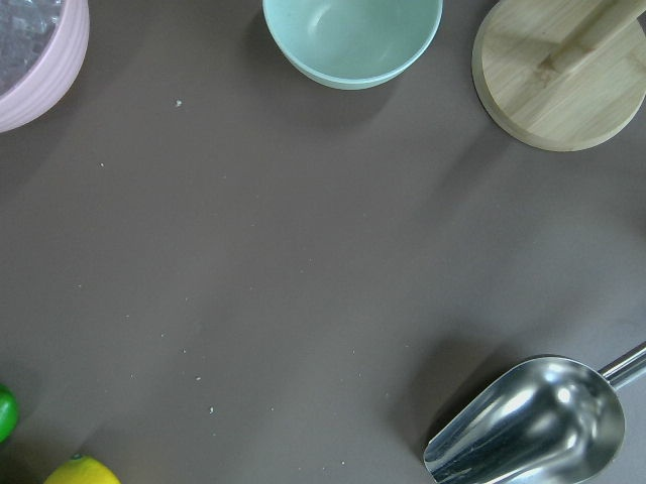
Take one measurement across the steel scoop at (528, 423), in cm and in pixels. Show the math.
Real size ≈ 13.5 cm
Edges: (434, 437), (622, 411)
Apparent size = √((622 - 434)² + (437 - 411)²) = 190 px
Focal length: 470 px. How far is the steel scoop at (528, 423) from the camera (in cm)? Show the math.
Distance = focal length · real size / apparent size = 470 · 13.5 / 190 = 33.4 cm
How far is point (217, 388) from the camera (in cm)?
37.5
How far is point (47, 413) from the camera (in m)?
0.371
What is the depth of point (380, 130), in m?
0.395
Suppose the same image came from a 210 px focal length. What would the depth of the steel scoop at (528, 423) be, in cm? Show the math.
Distance = focal length · real size / apparent size = 210 · 13.5 / 190 = 14.9 cm
